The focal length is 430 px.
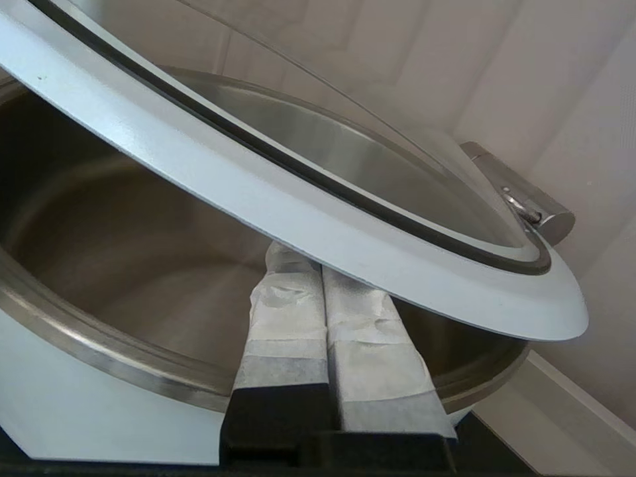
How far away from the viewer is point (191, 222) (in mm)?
311

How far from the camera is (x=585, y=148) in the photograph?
12.52 inches

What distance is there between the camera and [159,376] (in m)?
0.109

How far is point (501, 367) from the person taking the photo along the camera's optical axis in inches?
6.45

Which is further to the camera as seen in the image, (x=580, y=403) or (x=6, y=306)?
(x=580, y=403)

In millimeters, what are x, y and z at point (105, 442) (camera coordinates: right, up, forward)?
(-71, -68, 135)

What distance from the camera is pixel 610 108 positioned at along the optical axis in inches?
11.98

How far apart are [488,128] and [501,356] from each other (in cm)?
24.5

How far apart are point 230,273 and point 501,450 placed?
0.208 meters

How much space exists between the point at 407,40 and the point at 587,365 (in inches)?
12.22

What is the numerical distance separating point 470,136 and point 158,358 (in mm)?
336

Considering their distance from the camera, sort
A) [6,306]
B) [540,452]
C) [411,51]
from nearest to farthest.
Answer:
[6,306] → [540,452] → [411,51]

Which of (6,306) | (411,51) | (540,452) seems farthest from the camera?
(411,51)

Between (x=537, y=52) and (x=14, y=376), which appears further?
(x=537, y=52)

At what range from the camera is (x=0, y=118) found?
0.194 meters

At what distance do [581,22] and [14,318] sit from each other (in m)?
0.372

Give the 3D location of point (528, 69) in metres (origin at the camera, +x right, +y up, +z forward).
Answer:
(0.158, 0.127, 0.335)

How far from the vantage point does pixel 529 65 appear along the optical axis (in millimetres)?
335

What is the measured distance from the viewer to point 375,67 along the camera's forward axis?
43.2 centimetres

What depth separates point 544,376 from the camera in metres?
0.316

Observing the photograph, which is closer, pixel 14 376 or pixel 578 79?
pixel 14 376

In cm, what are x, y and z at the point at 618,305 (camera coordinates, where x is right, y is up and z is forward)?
(21.3, -4.8, 32.0)

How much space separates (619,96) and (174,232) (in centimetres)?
31.9
